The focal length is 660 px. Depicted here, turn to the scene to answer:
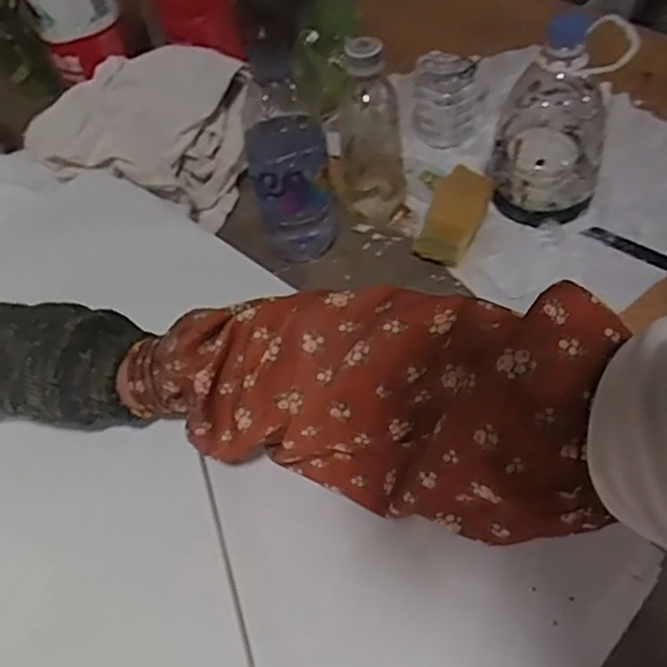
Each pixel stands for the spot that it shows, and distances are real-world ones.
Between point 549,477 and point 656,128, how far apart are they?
560 millimetres

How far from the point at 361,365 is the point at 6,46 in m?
0.72

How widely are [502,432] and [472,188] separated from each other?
38.5cm

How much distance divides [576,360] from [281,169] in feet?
1.17

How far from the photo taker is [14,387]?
380mm

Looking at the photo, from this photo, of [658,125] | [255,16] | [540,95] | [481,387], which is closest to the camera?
[481,387]

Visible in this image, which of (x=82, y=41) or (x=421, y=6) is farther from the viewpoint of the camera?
(x=421, y=6)

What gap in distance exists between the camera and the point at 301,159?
21.44 inches

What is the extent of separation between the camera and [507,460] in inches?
10.12

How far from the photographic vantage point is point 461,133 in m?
0.70

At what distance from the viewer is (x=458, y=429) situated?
26.6 centimetres

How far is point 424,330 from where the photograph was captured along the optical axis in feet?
1.03

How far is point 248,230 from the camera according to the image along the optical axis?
0.69 metres

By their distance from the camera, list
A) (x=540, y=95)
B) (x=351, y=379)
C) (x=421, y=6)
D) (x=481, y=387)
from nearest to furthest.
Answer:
(x=481, y=387) < (x=351, y=379) < (x=540, y=95) < (x=421, y=6)

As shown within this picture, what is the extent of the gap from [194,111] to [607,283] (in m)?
0.44

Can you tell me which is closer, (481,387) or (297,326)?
(481,387)

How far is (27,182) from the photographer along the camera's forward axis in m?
0.65

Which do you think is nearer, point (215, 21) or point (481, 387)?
point (481, 387)

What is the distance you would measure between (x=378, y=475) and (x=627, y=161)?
1.511ft

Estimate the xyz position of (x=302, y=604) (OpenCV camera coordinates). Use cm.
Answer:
(-1.9, 16.5, 38.9)

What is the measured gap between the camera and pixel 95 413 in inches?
15.56

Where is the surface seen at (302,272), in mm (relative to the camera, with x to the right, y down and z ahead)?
(-29, -57, 629)

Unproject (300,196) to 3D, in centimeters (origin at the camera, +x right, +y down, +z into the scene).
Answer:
(-2.8, -11.5, 57.0)
